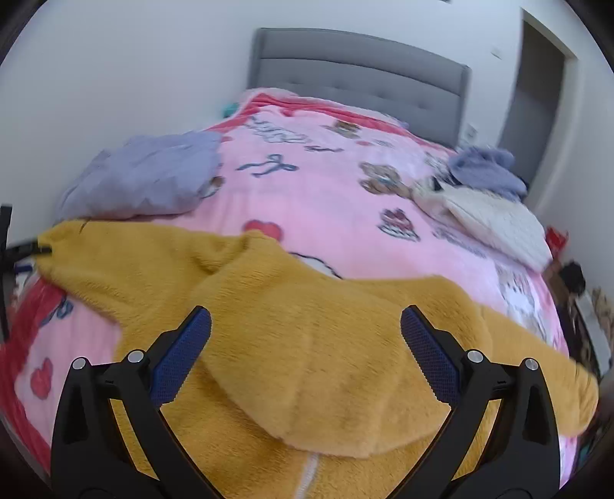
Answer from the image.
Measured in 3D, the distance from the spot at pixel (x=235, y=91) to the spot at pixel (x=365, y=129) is 947 mm.
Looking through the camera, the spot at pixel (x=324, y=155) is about 787 mm away.
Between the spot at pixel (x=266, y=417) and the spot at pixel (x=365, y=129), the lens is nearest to the spot at pixel (x=266, y=417).
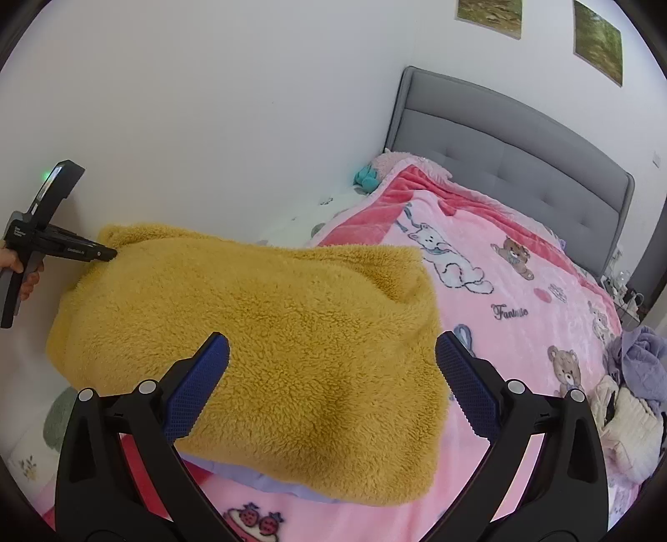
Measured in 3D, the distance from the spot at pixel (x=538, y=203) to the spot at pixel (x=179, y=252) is 1518 mm.
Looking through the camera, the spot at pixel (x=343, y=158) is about 1001 mm away.
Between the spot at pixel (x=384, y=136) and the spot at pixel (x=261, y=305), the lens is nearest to the spot at pixel (x=261, y=305).
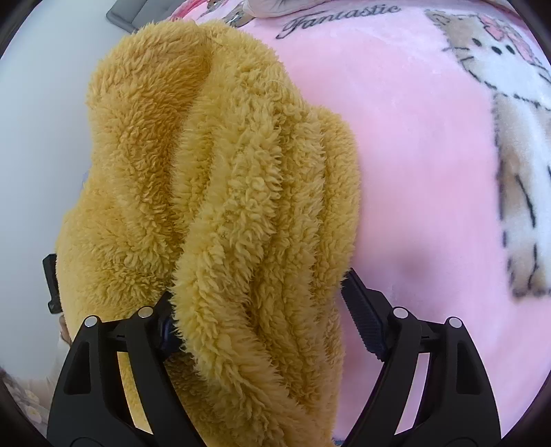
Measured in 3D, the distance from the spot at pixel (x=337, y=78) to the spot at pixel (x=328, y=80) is 9 mm.
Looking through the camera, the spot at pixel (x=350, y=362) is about 124 mm away.
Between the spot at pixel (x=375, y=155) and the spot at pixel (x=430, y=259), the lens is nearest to the spot at pixel (x=430, y=259).
